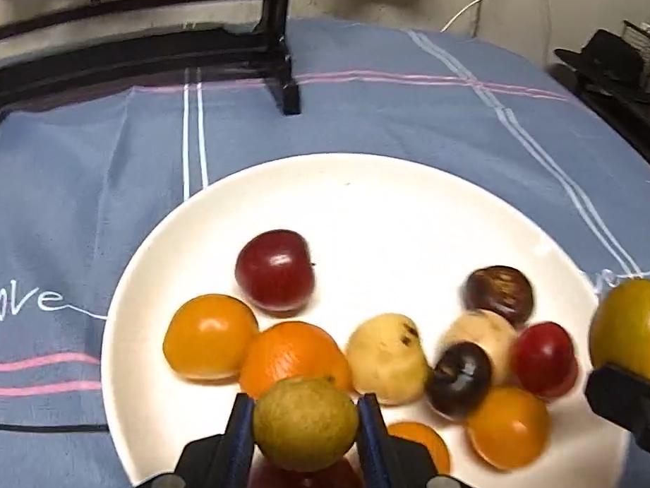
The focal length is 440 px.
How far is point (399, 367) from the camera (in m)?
0.170
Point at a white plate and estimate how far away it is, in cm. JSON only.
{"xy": [395, 233], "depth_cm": 26.1}
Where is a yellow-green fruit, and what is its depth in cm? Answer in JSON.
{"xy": [305, 424], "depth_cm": 10.5}
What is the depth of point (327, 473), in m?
0.135
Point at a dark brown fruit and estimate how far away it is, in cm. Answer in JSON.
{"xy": [501, 290], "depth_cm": 21.5}
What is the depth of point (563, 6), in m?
0.926
